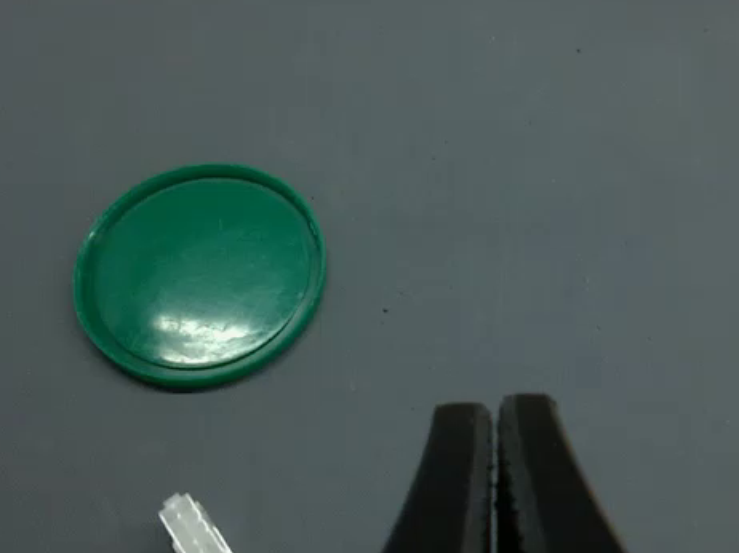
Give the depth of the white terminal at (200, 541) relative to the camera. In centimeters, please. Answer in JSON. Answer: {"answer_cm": 27.9}
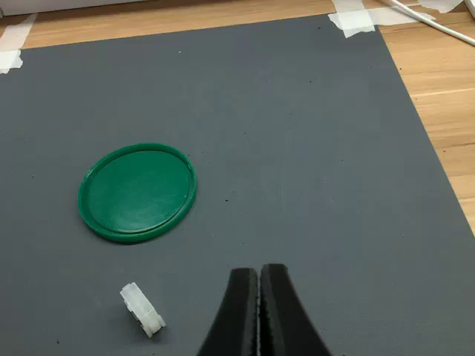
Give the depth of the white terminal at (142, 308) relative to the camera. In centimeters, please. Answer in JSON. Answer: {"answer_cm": 25.7}
